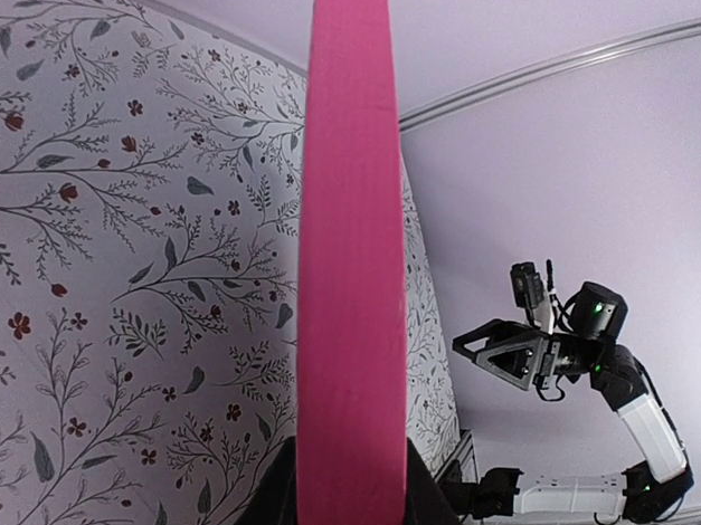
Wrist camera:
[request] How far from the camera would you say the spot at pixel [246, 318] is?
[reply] Depth: 35.7 centimeters.
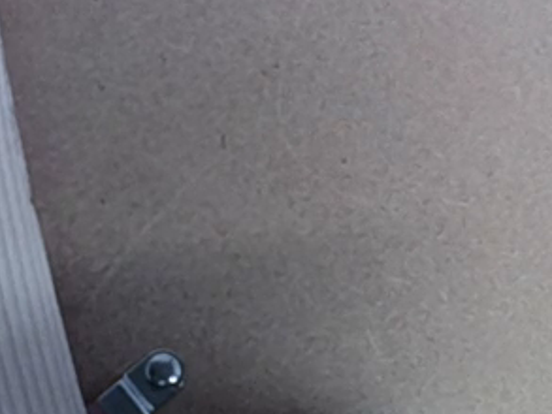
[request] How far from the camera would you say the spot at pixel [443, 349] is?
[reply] Depth: 13.6 centimeters.
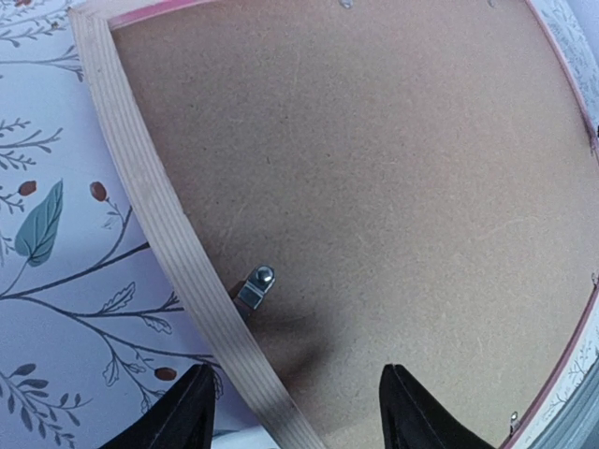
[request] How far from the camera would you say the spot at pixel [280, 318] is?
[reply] Depth: 11.1 centimeters.
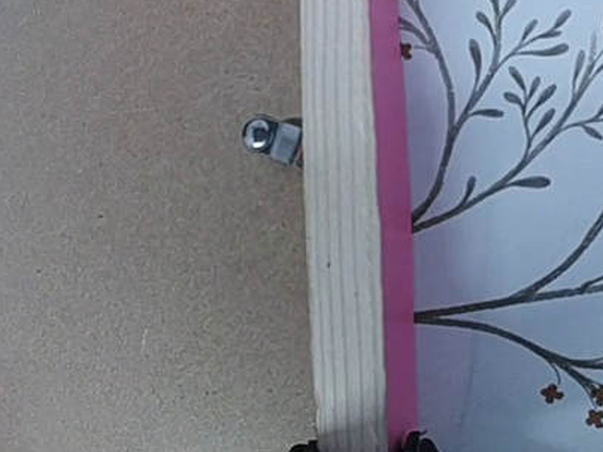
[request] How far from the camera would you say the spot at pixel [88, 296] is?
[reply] Depth: 14.0 centimeters.
